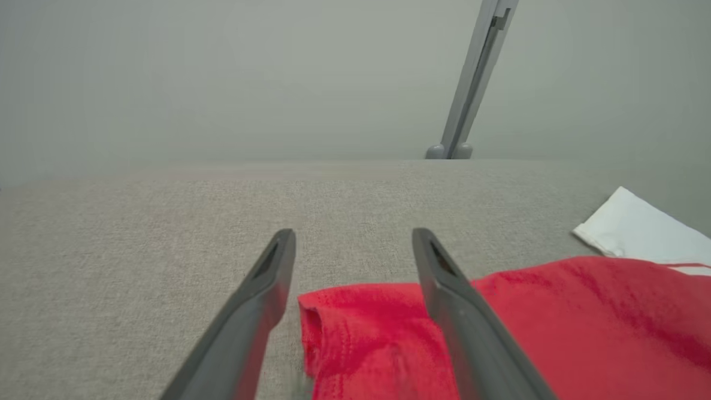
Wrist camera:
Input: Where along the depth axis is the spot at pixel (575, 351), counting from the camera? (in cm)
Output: 16.3 centimetres
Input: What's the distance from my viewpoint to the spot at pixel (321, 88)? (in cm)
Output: 55.5 centimetres
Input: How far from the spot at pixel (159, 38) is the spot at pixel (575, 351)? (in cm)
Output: 64.2 centimetres
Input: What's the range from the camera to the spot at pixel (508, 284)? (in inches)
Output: 7.7 inches
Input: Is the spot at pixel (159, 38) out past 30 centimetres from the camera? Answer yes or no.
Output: yes
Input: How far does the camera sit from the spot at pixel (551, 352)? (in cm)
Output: 16.2 centimetres
